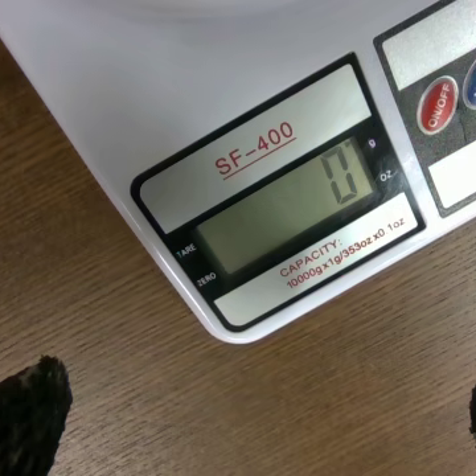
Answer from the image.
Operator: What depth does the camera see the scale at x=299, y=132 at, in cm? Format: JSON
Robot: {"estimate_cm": 11.5}
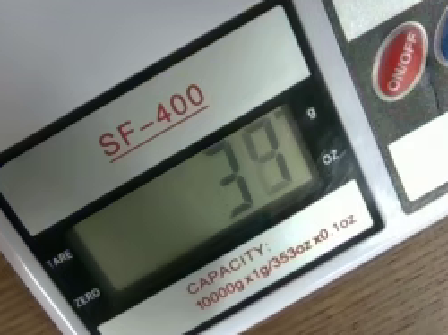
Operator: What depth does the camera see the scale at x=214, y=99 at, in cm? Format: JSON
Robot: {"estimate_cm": 11.4}
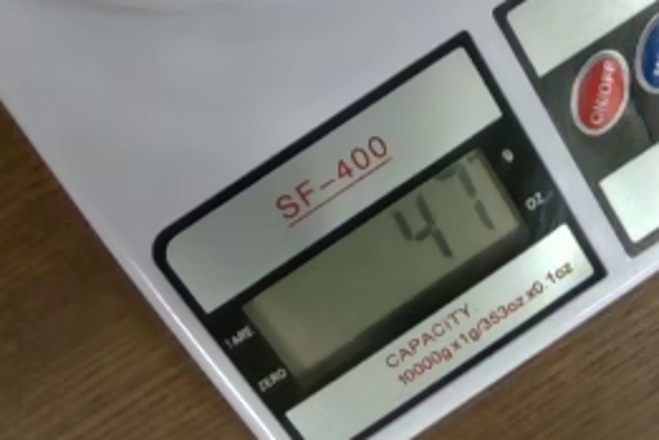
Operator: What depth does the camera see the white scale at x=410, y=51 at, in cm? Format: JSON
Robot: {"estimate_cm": 14.5}
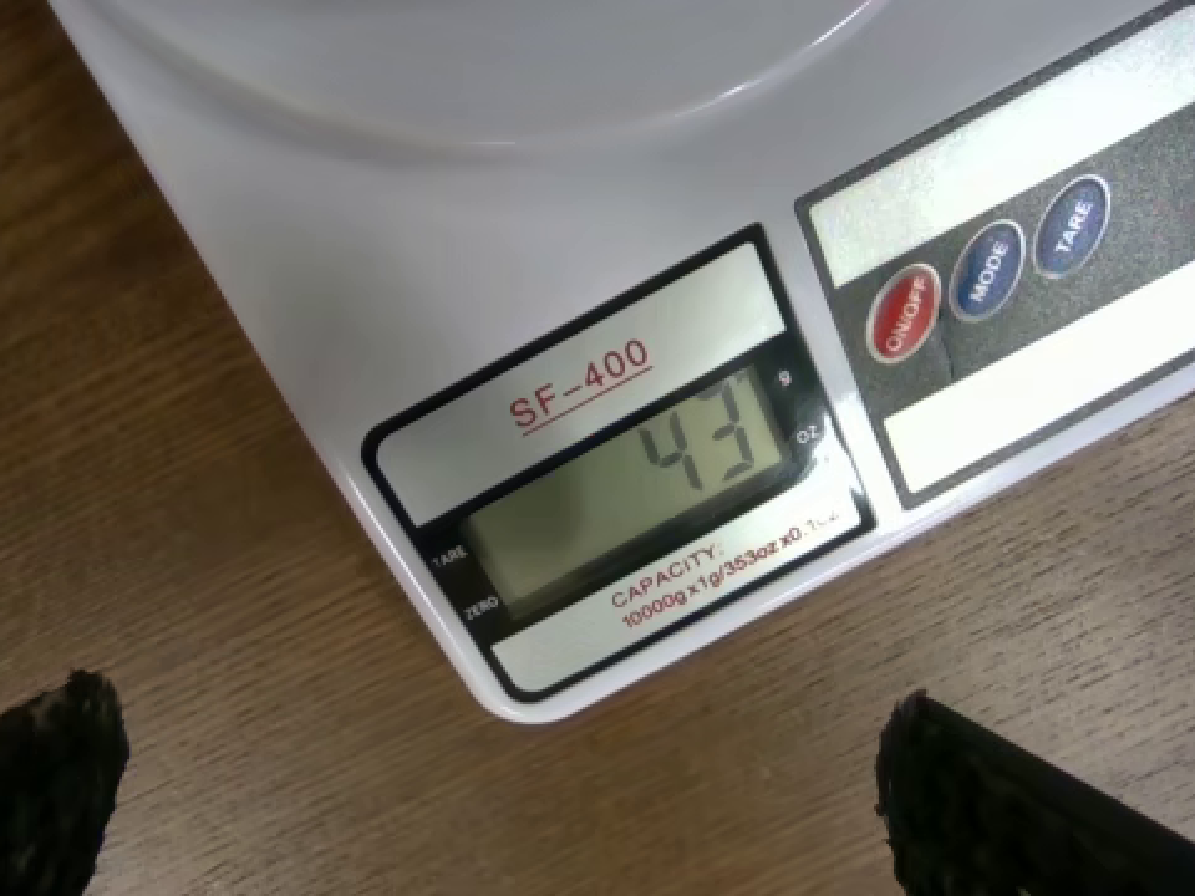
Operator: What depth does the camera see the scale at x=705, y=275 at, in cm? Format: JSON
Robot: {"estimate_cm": 11.9}
